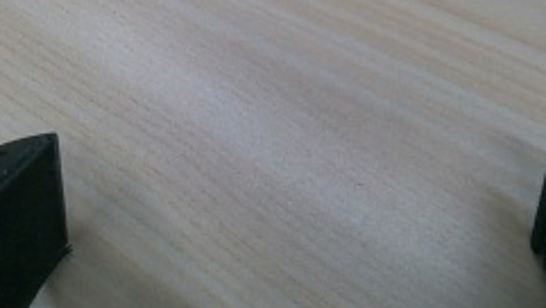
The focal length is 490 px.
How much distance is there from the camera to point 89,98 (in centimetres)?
11.0

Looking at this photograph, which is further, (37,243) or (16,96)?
(16,96)

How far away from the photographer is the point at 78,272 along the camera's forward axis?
0.096m

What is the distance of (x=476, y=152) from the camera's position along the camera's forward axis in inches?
4.24

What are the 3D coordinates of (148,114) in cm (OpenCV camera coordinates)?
(-2.8, -0.9, 10.9)

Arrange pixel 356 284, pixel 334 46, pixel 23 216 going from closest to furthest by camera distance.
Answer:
pixel 23 216, pixel 356 284, pixel 334 46

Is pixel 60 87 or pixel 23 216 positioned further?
pixel 60 87

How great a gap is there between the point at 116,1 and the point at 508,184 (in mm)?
100

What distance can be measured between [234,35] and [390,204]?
0.175 feet

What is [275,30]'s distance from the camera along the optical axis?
11.8cm

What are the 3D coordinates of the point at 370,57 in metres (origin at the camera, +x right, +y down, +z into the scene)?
(0.023, -0.023, 0.116)

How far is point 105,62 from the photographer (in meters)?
0.113

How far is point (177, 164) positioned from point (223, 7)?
0.139 ft

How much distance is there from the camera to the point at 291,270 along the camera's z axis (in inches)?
3.84

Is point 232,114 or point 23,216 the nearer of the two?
point 23,216

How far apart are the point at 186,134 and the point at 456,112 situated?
0.060 meters

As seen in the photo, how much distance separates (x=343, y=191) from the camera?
0.340ft

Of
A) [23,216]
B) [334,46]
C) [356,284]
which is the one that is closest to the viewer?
[23,216]

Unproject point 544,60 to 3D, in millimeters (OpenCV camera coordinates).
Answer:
(64, -22, 117)

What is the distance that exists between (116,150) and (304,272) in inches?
1.85

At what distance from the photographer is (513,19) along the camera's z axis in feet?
0.398

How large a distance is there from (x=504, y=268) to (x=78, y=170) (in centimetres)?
8.8

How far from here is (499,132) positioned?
0.110 meters
